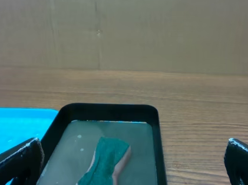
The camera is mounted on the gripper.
Question: I wonder which is closer to the gripper fingertips, the black tray at column 134, row 155 or the sponge at column 105, row 158.
Answer: sponge

